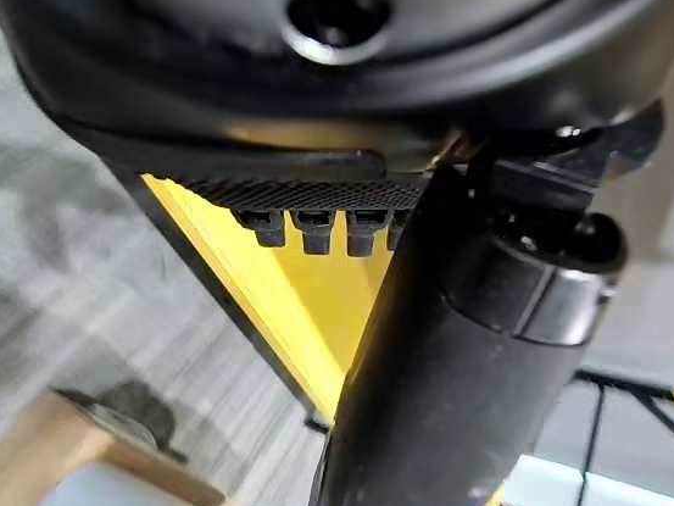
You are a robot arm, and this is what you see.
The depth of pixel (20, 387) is 58 cm.
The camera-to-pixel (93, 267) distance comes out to 66 cm.
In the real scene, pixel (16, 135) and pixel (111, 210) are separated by 16 cm, point to point.
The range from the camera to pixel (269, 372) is 111 cm.
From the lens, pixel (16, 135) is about 56 cm away.
